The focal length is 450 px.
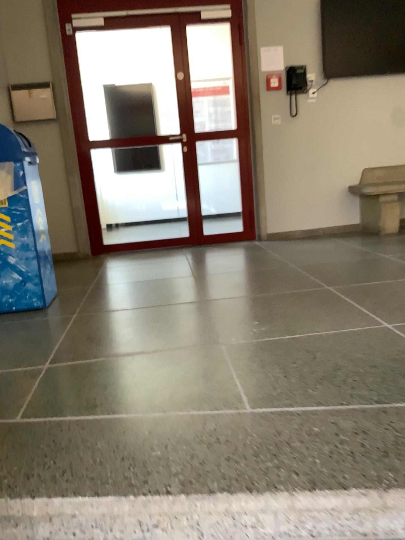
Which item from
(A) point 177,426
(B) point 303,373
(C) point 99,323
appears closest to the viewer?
(A) point 177,426

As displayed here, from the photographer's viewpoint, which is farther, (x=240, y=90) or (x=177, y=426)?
(x=240, y=90)

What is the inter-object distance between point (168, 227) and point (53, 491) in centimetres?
371

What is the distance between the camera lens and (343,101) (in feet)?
14.5

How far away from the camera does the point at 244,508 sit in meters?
1.06

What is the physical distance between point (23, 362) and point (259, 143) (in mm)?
3242

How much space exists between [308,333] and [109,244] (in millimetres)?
2935

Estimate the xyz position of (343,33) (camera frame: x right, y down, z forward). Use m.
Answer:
(1.34, -2.17, 4.27)

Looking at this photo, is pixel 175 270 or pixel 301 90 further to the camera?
pixel 301 90

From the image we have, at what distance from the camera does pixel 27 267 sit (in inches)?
104

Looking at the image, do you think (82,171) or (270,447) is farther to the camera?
(82,171)

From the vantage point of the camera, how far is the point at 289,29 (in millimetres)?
4254

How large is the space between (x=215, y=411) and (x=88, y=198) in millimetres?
3373

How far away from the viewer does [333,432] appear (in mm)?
1214

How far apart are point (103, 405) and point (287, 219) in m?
3.43

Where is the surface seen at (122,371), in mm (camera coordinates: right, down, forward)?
(-301, 408, 1726)

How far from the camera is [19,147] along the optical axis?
102 inches

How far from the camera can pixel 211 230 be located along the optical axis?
4.80 metres

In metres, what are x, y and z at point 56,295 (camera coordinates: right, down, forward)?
(-0.93, 0.20, 2.91)

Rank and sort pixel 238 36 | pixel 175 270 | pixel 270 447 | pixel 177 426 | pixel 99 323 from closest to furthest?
pixel 270 447 < pixel 177 426 < pixel 99 323 < pixel 175 270 < pixel 238 36

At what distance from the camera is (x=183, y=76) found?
4.31 m

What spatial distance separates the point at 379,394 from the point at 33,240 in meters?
2.07

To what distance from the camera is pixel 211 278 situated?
3035mm
